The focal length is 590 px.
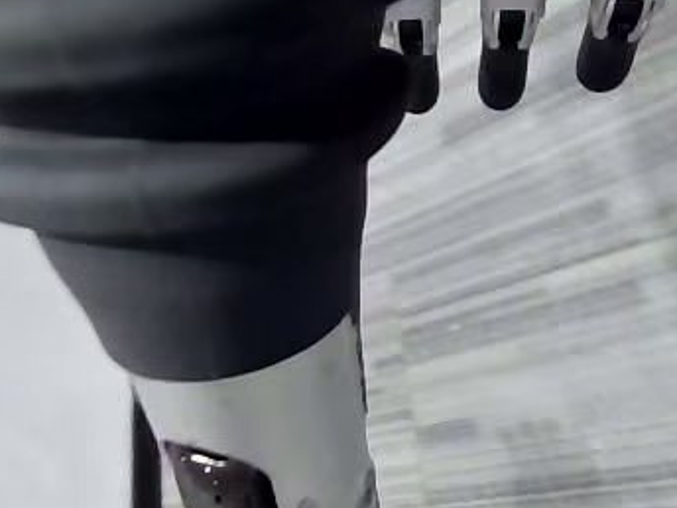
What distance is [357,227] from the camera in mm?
67

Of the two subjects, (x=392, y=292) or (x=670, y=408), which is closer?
(x=670, y=408)

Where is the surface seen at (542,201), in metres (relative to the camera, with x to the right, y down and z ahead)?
(0.270, -0.069, 0.754)

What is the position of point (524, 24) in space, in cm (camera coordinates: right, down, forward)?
(5.3, -6.6, 16.2)

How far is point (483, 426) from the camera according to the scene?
2.456 ft

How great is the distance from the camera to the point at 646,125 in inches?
26.36

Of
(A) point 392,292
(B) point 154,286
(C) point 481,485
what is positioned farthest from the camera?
(A) point 392,292

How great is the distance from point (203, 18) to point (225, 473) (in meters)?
0.050

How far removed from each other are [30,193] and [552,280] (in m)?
0.727

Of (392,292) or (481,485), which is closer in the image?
(481,485)

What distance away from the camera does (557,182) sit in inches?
29.24

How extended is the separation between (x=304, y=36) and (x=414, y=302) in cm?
84.4

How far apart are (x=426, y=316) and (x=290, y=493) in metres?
0.796

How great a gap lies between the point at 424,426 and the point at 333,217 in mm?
800

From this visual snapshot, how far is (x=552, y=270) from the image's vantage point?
72.2 centimetres

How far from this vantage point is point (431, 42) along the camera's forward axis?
15.5cm

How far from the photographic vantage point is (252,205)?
0.056 meters

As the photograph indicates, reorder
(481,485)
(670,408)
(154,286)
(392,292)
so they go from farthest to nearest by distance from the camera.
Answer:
(392,292) → (481,485) → (670,408) → (154,286)

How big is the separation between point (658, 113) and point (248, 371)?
28.96 inches

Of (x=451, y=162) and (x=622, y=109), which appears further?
(x=451, y=162)

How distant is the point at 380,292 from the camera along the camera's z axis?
3.092ft

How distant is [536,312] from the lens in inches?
28.53

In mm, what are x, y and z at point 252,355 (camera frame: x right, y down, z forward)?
(-9, 11, 66)
